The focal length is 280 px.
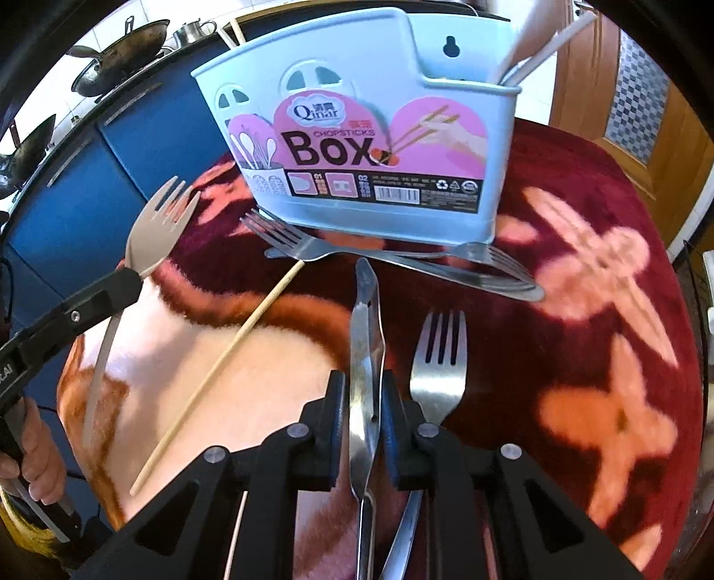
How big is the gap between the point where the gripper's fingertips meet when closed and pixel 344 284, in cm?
5.6

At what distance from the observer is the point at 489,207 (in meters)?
0.136

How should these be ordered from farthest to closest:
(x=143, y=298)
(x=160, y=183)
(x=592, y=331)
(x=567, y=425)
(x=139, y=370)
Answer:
(x=160, y=183) > (x=143, y=298) > (x=139, y=370) > (x=592, y=331) > (x=567, y=425)

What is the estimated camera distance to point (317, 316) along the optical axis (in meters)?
0.143

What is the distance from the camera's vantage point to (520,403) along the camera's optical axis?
10.2 centimetres

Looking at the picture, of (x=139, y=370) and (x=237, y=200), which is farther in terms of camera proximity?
(x=237, y=200)

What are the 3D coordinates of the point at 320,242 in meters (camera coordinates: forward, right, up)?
(0.176, -0.025, 0.045)

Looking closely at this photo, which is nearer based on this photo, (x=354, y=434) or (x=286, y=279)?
(x=354, y=434)

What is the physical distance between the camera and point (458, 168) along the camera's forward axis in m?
0.119

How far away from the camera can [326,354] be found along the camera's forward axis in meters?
0.130

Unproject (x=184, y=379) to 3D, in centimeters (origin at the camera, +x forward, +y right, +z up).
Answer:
(13.6, -10.3, -4.2)

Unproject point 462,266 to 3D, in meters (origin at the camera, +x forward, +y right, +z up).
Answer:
(0.153, 0.062, 0.026)

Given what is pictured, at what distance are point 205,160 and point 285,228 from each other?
0.550 metres

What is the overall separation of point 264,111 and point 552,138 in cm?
33.9

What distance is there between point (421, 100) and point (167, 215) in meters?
0.133

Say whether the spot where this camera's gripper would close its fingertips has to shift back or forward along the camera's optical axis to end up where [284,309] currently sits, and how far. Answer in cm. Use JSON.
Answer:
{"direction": "forward", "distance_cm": 1.9}

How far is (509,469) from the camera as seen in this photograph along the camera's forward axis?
0.057 meters

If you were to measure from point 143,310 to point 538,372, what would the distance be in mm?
272

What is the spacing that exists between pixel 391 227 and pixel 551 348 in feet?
0.394

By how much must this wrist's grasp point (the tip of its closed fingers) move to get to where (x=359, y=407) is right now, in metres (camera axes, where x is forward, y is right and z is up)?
(-0.020, 0.000, -0.004)

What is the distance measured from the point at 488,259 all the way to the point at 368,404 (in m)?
0.111

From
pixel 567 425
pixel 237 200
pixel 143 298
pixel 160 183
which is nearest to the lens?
pixel 567 425

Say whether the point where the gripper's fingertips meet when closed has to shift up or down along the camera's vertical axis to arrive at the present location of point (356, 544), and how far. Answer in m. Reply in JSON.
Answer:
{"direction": "down", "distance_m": 0.062}

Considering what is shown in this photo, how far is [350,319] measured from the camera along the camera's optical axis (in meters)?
0.139

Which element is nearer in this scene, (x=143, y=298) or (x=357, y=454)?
(x=357, y=454)

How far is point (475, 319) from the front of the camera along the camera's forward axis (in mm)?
130

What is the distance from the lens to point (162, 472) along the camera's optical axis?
106 millimetres
